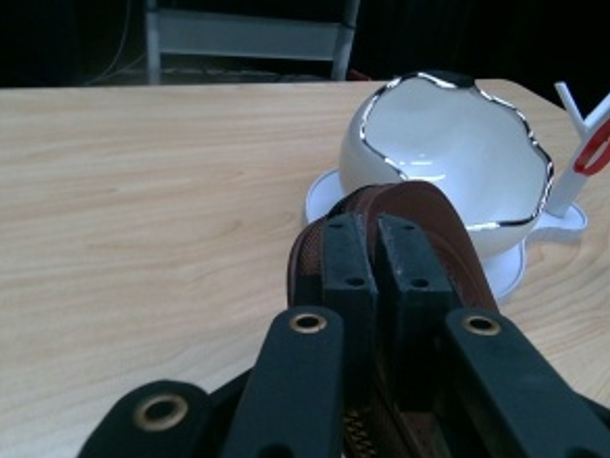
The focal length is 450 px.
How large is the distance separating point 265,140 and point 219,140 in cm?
4.3

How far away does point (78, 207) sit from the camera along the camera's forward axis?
31.3 centimetres

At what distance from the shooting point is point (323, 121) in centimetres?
48.2

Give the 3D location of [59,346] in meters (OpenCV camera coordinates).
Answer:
(-0.123, 0.059, 0.231)

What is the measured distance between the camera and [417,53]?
82.89 inches

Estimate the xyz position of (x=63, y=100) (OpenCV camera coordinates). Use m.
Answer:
(-0.222, -0.118, 0.423)

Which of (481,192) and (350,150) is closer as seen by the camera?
(350,150)

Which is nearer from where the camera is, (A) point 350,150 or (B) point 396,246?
(B) point 396,246

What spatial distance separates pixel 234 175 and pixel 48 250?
0.485 feet

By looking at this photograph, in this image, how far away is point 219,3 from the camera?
1.647 meters

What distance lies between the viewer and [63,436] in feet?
0.652

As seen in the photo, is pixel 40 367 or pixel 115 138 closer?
pixel 40 367

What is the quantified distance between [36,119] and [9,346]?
9.33 inches

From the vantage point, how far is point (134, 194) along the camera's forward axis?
0.334m

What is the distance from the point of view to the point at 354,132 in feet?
0.872

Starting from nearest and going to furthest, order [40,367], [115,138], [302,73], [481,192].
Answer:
[40,367] → [481,192] → [115,138] → [302,73]

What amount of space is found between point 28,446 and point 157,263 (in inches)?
4.64

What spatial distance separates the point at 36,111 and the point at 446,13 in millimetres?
1930

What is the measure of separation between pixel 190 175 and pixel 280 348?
12.47 inches

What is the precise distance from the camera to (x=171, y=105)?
45.3cm

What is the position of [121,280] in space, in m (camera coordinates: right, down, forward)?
(-0.107, 0.030, 0.270)

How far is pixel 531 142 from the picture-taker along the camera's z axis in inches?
11.74

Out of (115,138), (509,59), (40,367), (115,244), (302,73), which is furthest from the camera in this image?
(302,73)
